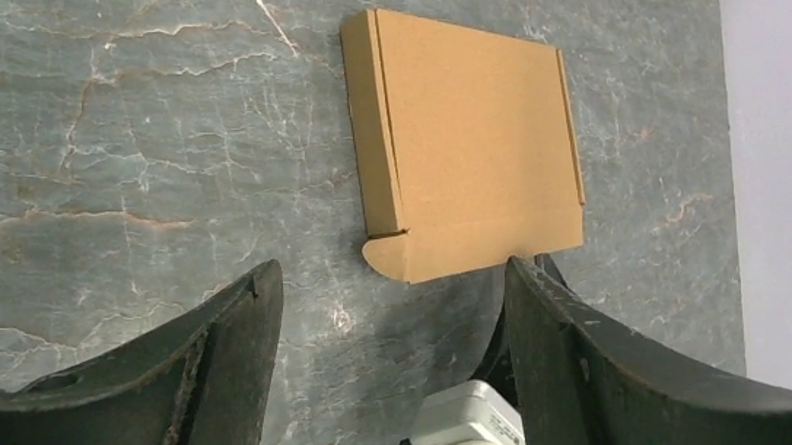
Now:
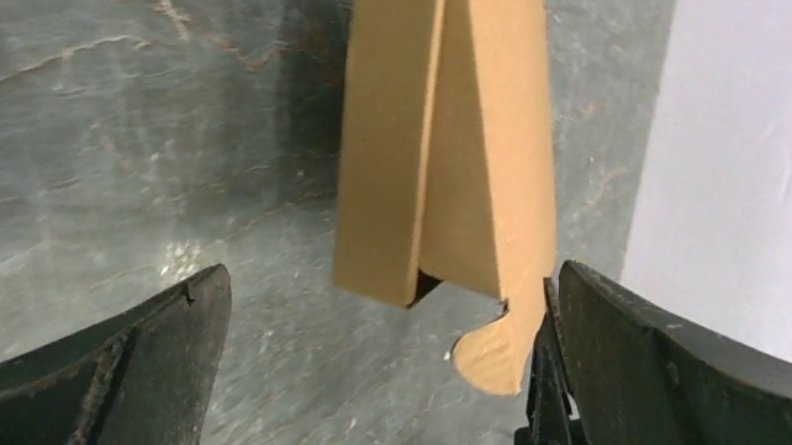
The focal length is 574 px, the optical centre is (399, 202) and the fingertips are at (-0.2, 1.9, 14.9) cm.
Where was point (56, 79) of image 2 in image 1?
[230, 73]
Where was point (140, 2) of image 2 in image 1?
[271, 36]
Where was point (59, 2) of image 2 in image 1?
[230, 35]
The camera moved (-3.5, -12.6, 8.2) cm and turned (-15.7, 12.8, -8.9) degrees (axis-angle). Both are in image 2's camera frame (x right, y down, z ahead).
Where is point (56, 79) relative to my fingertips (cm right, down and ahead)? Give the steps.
Same point in image 1: (230, 73)
Lens distortion: small
With the camera's turn undone = (230, 73) rotated by (15.7, -12.8, 8.9) degrees = (88, -175)
Disparity in y = -175 - 79 = -254 px
Pixels from centre = -175 - 202 = -377 px
Depth = (focal length * move down - pixels from centre * move ahead) / disparity = (574 * (-12.6) - (-377) * 8.2) / (-254) = (-7232.4 - (-3091.4)) / (-254) = -4141 / (-254) = 16.3 cm
Right of the camera ~ -9.9 cm
Down from the camera ~ -3.5 cm
From the fingertips = (right, down, depth) - fingertips = (-9.9, -3.5, 16.3) - (-0.2, 1.9, 14.9) = (-9.7, -5.4, 1.4) cm
Between the fingers? no
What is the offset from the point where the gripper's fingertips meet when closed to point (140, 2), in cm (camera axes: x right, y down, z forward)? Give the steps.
Same point in image 1: (271, 36)
Lens distortion: small
With the camera's turn undone = (271, 36) rotated by (15.7, -12.8, 8.9) degrees = (145, -212)
Disparity in y = -212 - 2 = -214 px
Pixels from centre = -212 - 202 = -414 px
Depth = (focal length * move down - pixels from centre * move ahead) / disparity = (574 * (-12.6) - (-414) * 8.2) / (-214) = (-7232.4 - (-3394.8)) / (-214) = -3837.6 / (-214) = 17.9 cm
Right of the camera = (x - centre x) * depth / focal length = (140 - 399) * 17.9 / 574 = -8.1 cm
Down from the camera = (y - centre y) * depth / focal length = (2 - 202) * 17.9 / 574 = -6.2 cm
From the fingertips = (right, down, depth) - fingertips = (-8.1, -6.2, 17.9) - (-0.2, 1.9, 14.9) = (-7.9, -8.1, 3.0) cm
Between the fingers? no
